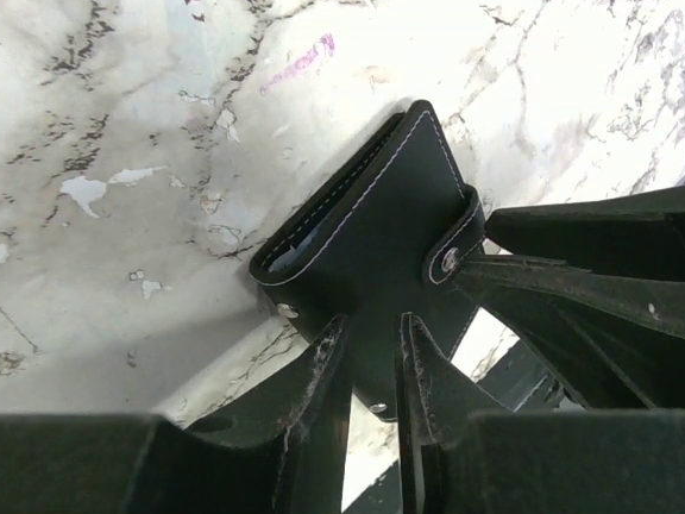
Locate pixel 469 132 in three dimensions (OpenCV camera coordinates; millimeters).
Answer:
(50, -49, 199)

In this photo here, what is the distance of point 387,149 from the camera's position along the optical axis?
0.157 metres

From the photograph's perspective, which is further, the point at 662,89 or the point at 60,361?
the point at 662,89

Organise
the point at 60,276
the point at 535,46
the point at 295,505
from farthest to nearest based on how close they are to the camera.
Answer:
the point at 535,46 > the point at 60,276 > the point at 295,505

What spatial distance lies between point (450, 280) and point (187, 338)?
0.098m

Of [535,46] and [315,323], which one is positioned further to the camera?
[535,46]

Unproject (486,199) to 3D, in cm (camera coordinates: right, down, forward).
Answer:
(6.5, -2.6, 22.5)

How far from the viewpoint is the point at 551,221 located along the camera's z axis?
0.538ft

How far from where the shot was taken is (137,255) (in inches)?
4.87

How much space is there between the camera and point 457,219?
18.7 cm

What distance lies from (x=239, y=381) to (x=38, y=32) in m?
0.102

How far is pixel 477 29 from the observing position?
0.180 meters

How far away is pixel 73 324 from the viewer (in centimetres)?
11.9

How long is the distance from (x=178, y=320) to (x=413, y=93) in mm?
101

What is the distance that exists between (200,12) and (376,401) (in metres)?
0.141

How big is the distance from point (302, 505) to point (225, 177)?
84mm

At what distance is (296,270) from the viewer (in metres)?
0.144

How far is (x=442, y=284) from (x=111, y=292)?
0.374 feet

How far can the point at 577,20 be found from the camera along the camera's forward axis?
0.750 ft

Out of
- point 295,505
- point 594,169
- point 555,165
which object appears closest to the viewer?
point 295,505

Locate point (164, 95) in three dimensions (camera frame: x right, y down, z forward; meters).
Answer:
(-0.038, -0.035, 0.115)

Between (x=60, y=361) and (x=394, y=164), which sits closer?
(x=60, y=361)

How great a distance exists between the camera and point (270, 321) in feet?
0.525
